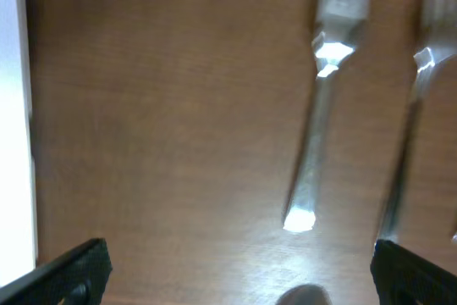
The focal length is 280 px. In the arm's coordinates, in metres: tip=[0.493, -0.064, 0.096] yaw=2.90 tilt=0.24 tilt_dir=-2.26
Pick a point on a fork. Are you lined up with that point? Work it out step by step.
Fork: at (446, 13)
Spot straight below the gripper: (223, 169)
Error right in the picture ≈ 0.149 m
Error up in the picture ≈ 0.107 m
Picture right, in the arm's axes = (cos(yaw), sin(yaw)) = (cos(2.90), sin(2.90)) = (-0.971, 0.239)
Picture up, in the arm's axes = (-sin(yaw), cos(yaw)) = (-0.239, -0.971)
Move = error right * picture right + error up * picture up = 0.149 * (-0.971, 0.239) + 0.107 * (-0.239, -0.971) = (-0.170, -0.068) m
Target = tip + move = (0.493, -0.064) + (-0.170, -0.068) = (0.323, -0.132) m
Length of the move = sqrt((-0.170)^2 + (-0.068)^2) = 0.183 m
Lined up (within 0.02 m)? 0.183 >= 0.02, so no
